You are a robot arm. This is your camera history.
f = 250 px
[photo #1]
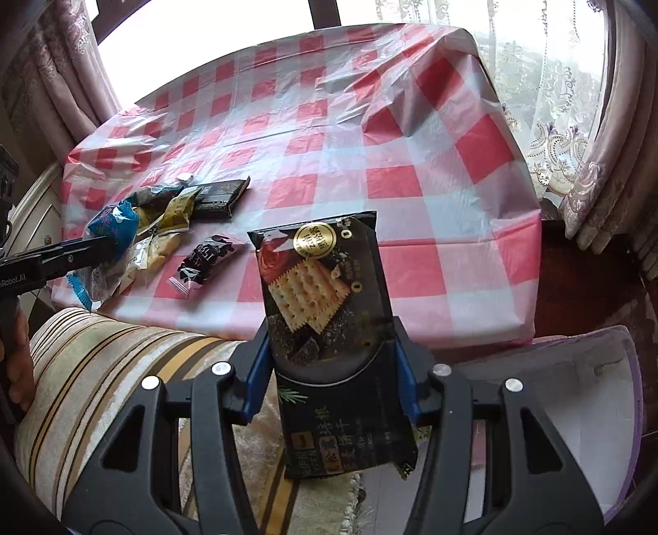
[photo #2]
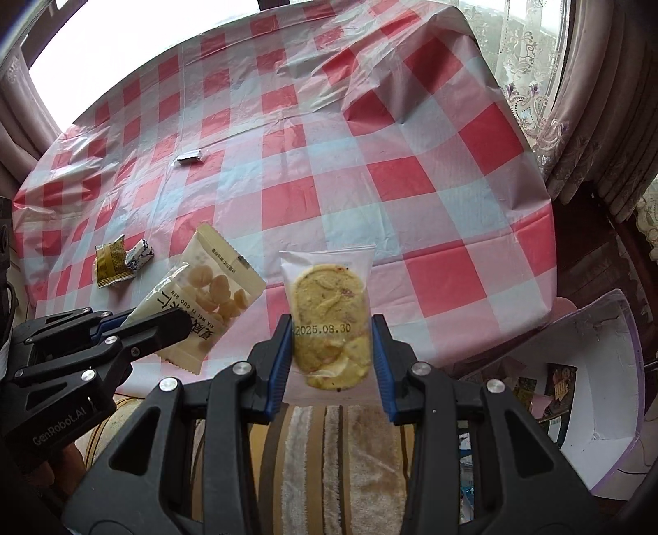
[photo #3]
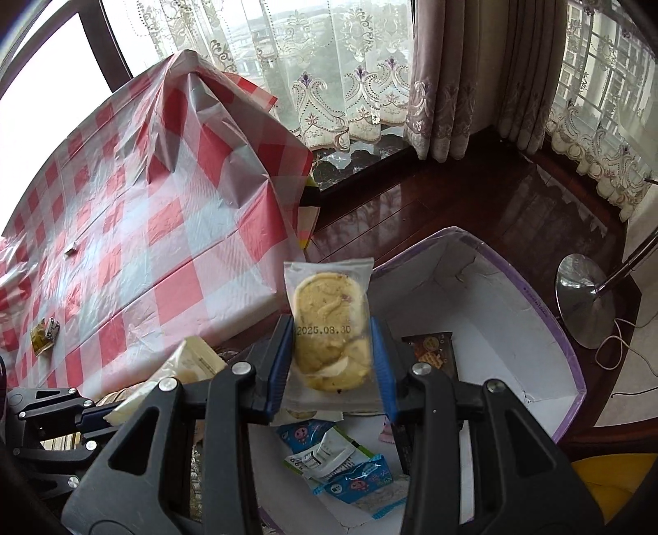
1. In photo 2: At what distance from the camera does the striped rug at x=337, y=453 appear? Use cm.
10.4
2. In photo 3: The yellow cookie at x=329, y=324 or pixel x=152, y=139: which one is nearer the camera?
yellow cookie at x=329, y=324
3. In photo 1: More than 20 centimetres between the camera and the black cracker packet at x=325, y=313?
no
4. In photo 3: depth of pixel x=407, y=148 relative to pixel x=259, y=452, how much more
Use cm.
83.8
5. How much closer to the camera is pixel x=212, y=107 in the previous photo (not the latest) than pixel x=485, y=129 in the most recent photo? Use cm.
78.4
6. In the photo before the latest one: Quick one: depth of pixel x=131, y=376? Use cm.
16.7
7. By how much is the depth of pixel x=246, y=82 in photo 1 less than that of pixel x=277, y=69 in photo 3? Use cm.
13.3
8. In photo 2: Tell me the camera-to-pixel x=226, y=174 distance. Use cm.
27.7
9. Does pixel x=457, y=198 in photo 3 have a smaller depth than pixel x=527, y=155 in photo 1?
no
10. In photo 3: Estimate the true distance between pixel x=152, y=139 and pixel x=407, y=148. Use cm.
101.5
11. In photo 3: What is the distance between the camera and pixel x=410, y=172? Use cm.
113.0
